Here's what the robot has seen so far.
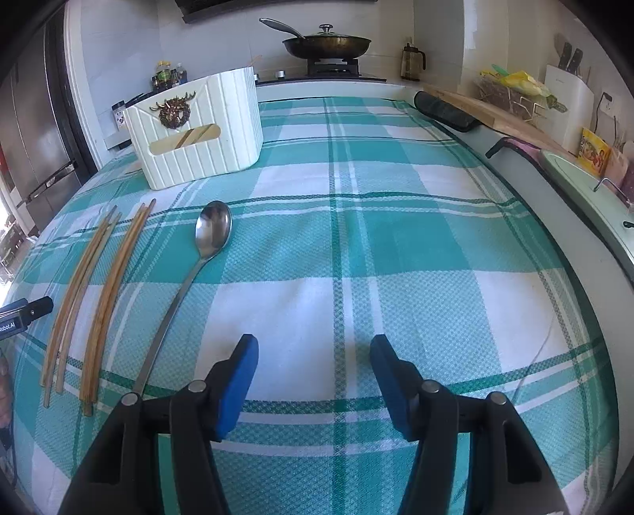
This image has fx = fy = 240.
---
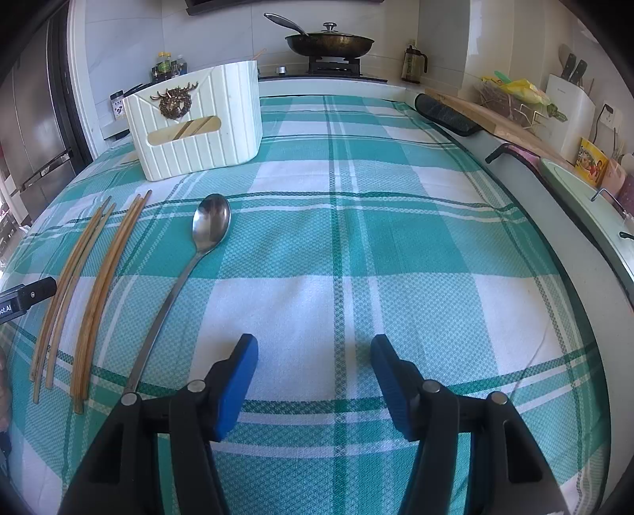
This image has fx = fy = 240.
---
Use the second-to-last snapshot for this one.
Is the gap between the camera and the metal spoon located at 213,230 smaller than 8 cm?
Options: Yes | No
No
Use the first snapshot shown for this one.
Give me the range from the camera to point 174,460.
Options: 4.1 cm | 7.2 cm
4.1 cm
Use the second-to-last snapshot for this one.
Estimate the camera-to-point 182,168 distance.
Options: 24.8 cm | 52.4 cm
24.8 cm
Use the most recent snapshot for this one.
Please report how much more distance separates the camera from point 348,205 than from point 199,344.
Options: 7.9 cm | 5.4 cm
7.9 cm
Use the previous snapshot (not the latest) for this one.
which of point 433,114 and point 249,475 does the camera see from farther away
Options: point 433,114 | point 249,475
point 433,114
